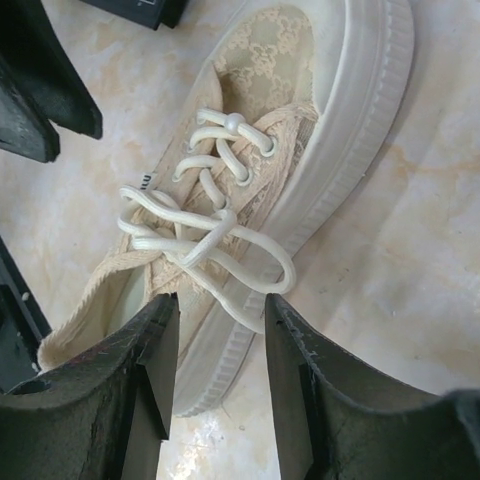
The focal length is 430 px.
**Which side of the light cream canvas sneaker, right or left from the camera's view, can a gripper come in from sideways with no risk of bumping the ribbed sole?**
Left

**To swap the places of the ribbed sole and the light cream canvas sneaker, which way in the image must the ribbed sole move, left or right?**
Left

